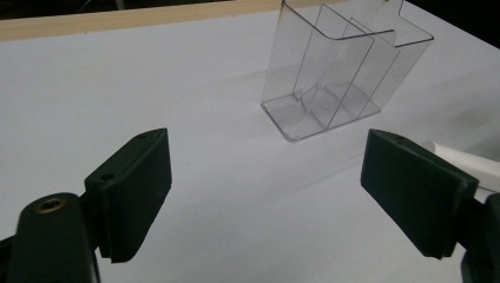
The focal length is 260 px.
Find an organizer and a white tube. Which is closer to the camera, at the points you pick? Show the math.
Organizer: pixel (349, 48), depth ≈ 16.9 cm
White tube: pixel (478, 166), depth ≈ 21.6 cm
Comparison: 16.9 < 21.6
Answer: organizer
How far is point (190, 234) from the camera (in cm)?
16.8
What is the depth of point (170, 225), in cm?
17.0
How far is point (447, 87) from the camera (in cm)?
33.4
